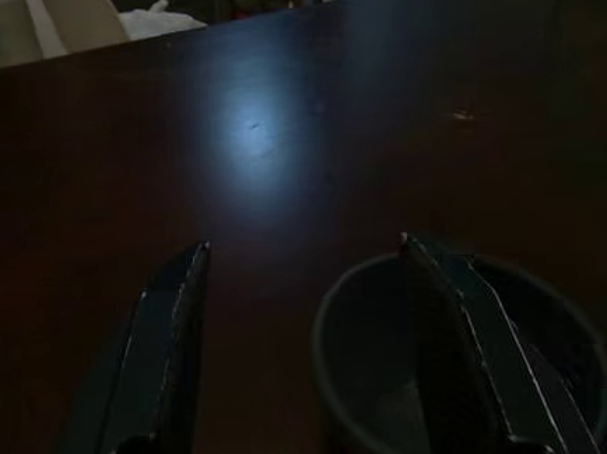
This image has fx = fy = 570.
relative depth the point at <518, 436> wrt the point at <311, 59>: -0.464 m
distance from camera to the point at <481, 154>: 0.404 m
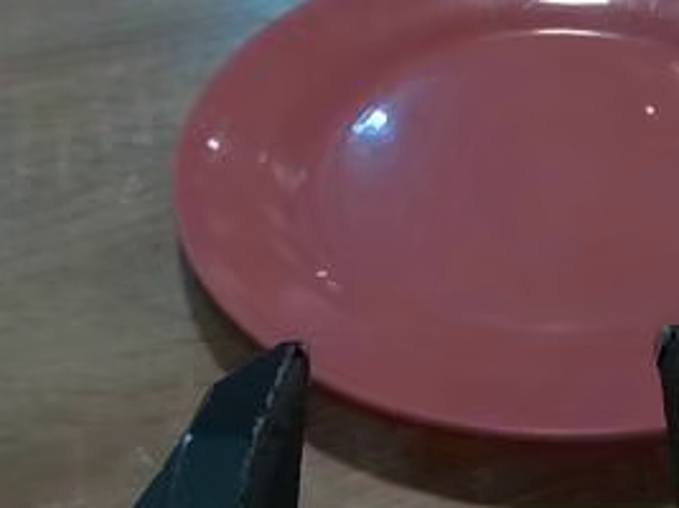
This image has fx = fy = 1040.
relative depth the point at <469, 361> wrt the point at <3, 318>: -0.041 m
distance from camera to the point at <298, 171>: 0.298 m
